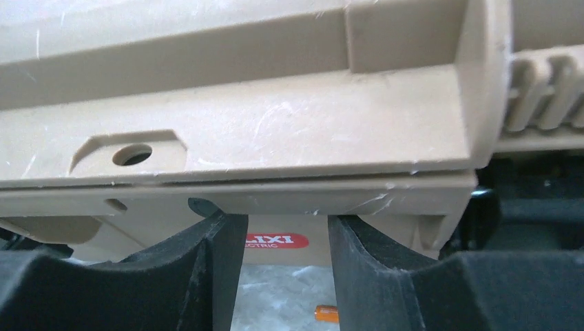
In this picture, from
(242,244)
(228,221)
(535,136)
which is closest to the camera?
(535,136)

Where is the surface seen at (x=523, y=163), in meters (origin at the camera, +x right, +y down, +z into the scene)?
(0.072, 0.000, 0.094)

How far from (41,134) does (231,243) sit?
8.4 centimetres

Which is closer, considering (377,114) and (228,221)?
(377,114)

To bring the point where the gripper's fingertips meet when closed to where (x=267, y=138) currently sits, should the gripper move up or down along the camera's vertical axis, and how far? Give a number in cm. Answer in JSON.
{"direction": "up", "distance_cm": 2.6}

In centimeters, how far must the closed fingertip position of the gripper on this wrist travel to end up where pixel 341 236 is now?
5.7

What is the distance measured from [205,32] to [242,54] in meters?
0.01

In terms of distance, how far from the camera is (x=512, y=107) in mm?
78

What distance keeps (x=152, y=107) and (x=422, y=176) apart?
9.1 centimetres

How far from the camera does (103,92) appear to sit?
11.0 centimetres

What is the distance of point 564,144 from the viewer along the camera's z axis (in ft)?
0.26

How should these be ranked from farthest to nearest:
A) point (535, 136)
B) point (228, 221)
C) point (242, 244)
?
point (242, 244) > point (228, 221) > point (535, 136)

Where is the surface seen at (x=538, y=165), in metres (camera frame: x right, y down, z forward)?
(0.076, 0.000, 0.093)

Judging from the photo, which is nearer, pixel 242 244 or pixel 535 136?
pixel 535 136

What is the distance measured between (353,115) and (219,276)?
64mm

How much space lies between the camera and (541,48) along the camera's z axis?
0.07m

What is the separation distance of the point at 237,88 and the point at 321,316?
0.617 feet

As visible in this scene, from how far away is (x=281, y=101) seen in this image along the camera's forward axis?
0.09 m

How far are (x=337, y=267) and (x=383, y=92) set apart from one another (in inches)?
2.38

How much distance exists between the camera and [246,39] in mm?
89

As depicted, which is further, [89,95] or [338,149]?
[89,95]

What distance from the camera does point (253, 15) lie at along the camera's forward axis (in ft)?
0.28

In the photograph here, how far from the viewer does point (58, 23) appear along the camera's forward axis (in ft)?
0.36

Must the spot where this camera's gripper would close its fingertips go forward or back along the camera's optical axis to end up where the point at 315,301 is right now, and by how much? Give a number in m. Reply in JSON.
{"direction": "forward", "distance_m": 0.084}

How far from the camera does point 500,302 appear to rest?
30mm

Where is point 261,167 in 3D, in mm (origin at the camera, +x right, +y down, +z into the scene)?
(-10, 1, 85)

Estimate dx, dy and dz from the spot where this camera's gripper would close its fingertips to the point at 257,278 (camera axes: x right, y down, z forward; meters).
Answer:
(-0.028, 0.078, 0.103)
